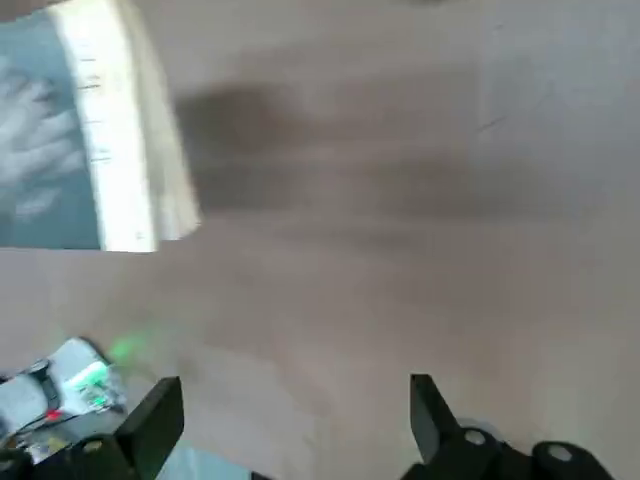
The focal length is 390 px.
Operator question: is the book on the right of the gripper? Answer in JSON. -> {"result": false}
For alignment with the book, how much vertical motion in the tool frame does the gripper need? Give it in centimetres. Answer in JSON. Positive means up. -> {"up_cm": 9.8}
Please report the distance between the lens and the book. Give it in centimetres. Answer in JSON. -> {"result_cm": 35.6}
